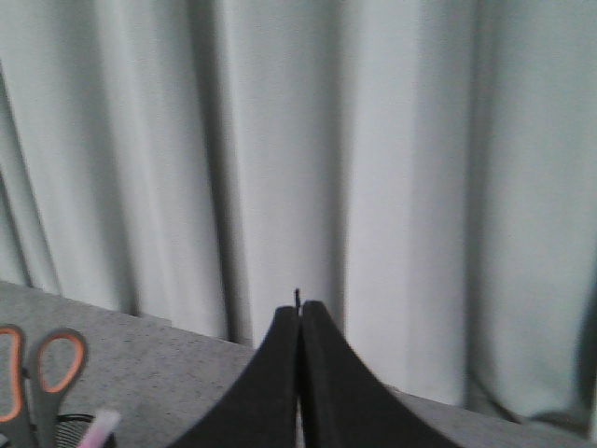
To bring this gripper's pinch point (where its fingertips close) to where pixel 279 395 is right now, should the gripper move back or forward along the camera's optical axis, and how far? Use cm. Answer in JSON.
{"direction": "back", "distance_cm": 4.4}

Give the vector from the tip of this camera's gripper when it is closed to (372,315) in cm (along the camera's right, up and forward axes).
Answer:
(7.2, -7.2, 35.3)

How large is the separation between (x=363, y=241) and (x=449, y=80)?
0.548 ft

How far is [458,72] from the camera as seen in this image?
358 millimetres

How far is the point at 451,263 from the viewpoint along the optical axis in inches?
16.45

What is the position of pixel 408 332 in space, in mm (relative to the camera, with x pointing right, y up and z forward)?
(104, -116, 451)

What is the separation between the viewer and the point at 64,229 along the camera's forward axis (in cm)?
59.4

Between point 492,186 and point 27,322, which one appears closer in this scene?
point 492,186

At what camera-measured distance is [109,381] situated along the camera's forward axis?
500 mm

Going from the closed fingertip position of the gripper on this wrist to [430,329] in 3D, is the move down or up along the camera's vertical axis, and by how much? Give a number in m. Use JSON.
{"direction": "down", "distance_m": 0.080}

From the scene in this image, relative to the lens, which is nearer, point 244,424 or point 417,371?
point 244,424

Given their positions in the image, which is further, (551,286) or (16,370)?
(551,286)

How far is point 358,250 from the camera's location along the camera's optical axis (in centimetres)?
45.5

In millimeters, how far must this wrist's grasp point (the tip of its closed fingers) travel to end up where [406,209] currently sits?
299

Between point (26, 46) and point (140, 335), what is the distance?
0.351 meters

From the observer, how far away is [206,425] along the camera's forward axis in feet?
0.216

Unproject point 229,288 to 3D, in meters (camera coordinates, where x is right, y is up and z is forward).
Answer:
(-0.089, -0.092, 0.563)

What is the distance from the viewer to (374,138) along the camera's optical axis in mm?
400

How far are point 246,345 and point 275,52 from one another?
13.88 inches

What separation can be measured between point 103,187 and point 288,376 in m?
0.555

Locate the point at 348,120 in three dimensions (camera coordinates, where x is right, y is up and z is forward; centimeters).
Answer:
(4.3, 8.7, 42.5)

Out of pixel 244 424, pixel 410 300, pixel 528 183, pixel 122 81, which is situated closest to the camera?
pixel 244 424

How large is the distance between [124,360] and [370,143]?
0.372m

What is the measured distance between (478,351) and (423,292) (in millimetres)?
105

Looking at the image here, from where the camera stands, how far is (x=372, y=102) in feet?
1.275

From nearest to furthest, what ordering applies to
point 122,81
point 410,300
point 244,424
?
point 244,424 → point 410,300 → point 122,81

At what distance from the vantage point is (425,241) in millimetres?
408
